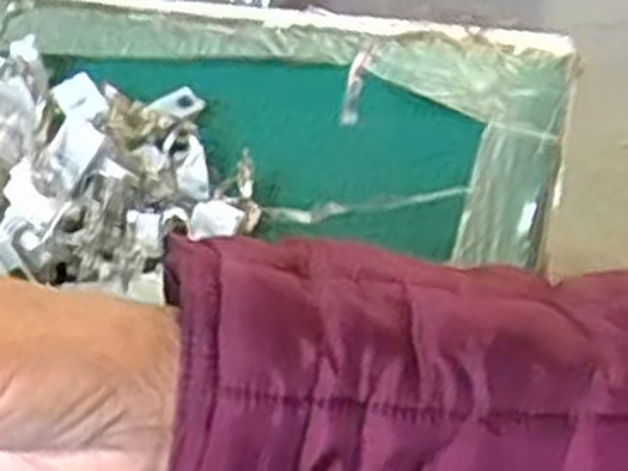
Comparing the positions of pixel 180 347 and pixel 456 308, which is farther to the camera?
pixel 456 308

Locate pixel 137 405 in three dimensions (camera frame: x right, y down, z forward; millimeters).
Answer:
(-43, 41, 265)

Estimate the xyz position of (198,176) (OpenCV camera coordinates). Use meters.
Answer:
(-0.048, -0.025, 0.462)

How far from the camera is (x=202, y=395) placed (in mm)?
268

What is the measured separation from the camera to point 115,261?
1.360ft

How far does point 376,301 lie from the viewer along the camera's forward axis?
30.0cm

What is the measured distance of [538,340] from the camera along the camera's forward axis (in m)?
0.315

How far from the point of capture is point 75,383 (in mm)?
252

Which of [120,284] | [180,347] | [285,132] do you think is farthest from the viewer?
[285,132]

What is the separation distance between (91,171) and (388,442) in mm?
188

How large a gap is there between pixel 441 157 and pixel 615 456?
0.685ft

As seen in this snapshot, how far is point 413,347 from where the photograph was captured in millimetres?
295

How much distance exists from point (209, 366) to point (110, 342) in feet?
0.083

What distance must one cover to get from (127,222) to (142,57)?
15.8cm

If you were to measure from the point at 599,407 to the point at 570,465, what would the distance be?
0.017 metres

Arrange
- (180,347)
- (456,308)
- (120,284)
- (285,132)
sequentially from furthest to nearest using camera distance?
(285,132) > (120,284) > (456,308) > (180,347)

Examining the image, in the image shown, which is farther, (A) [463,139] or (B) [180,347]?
(A) [463,139]

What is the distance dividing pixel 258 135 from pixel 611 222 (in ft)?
2.937

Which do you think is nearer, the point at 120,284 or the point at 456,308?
the point at 456,308

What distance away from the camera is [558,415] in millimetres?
304

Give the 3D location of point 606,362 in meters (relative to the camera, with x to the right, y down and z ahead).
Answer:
(0.077, 0.034, 0.319)

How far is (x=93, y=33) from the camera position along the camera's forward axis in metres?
0.574

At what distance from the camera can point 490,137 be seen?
1.665 feet
